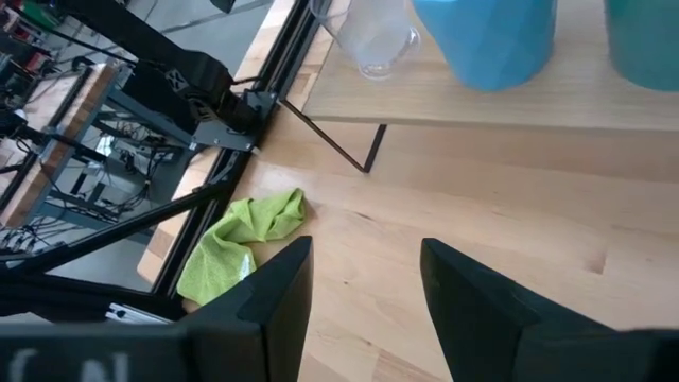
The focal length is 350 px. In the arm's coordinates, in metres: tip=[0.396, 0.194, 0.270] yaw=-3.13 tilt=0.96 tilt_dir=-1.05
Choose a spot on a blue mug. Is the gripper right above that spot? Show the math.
Blue mug: at (491, 33)
Where the gripper would land: (524, 315)
Offset right in the picture ≈ 0.042 m, ignoring height (the point only appears left of the landing spot because of the viewpoint)
Offset up in the picture ≈ 0.156 m
Picture right, in the arm's axes = (cos(yaw), sin(yaw)) = (cos(-3.13), sin(-3.13)) = (-1.000, -0.012)
Picture up, in the arm's axes = (-sin(yaw), cos(yaw)) = (0.012, -1.000)
Move = offset right * picture right + offset up * picture up = 0.042 * (-1.000, -0.012) + 0.156 * (0.012, -1.000) = (-0.040, -0.157) m
Target = tip + move = (0.396, 0.194) + (-0.040, -0.157) = (0.356, 0.037) m
Distance to move = sqrt((-0.040)^2 + (-0.157)^2) = 0.162 m
Lined up (within 0.02 m)? 0.162 >= 0.02, so no
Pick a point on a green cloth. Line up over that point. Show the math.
Green cloth: at (258, 221)
Where the gripper would land: (524, 315)
Offset right in the picture ≈ -0.329 m
Offset up in the picture ≈ 0.147 m
Picture right, in the arm's axes = (cos(yaw), sin(yaw)) = (cos(-3.13), sin(-3.13)) = (-1.000, -0.012)
Picture up, in the arm's axes = (-sin(yaw), cos(yaw)) = (0.012, -1.000)
Move = offset right * picture right + offset up * picture up = -0.329 * (-1.000, -0.012) + 0.147 * (0.012, -1.000) = (0.331, -0.143) m
Target = tip + move = (0.396, 0.194) + (0.331, -0.143) = (0.727, 0.051) m
Distance to move = sqrt(0.331^2 + (-0.143)^2) = 0.361 m
Lined up already (within 0.02 m)? 0.361 >= 0.02, so no
